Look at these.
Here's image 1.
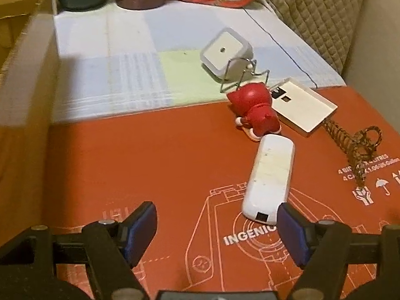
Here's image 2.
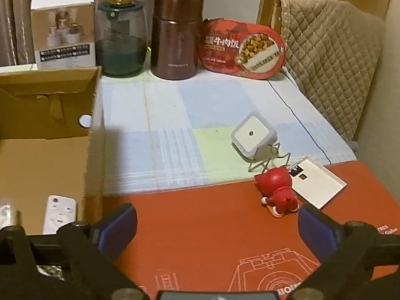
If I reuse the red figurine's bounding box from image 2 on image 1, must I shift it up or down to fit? Up.
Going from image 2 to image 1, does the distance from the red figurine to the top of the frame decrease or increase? Decrease.
